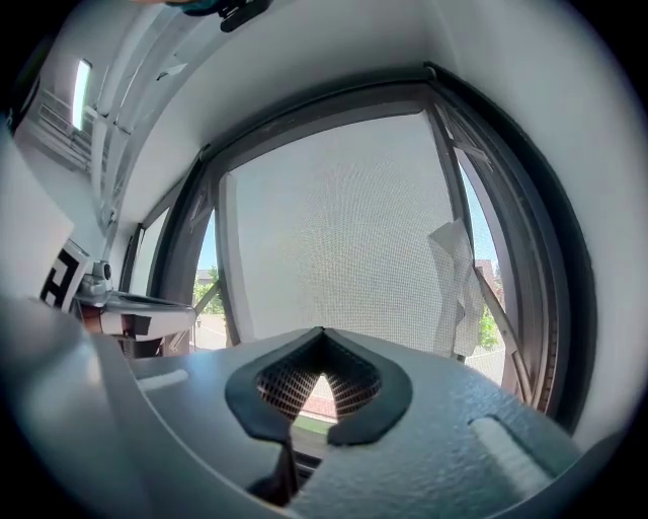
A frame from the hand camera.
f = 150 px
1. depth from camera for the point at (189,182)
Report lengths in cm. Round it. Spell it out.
forty-three centimetres
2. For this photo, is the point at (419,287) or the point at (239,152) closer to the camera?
the point at (419,287)
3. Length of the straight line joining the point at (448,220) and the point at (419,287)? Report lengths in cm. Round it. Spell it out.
eighteen centimetres
